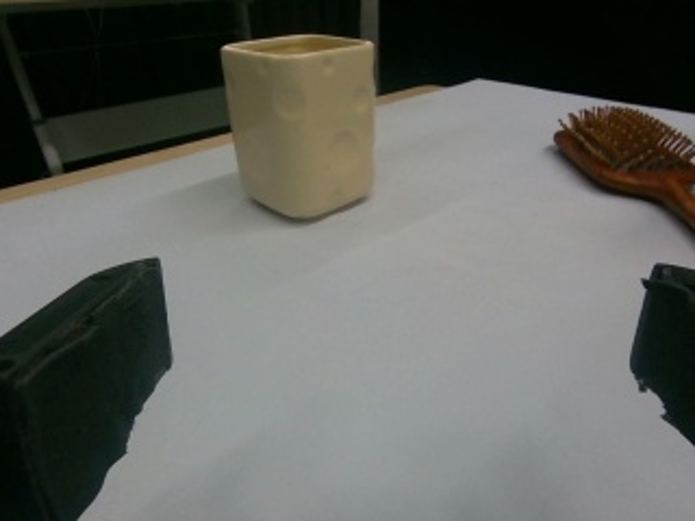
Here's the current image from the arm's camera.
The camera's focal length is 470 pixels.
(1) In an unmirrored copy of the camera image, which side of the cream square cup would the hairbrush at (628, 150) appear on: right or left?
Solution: right
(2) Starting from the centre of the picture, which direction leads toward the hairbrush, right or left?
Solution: right
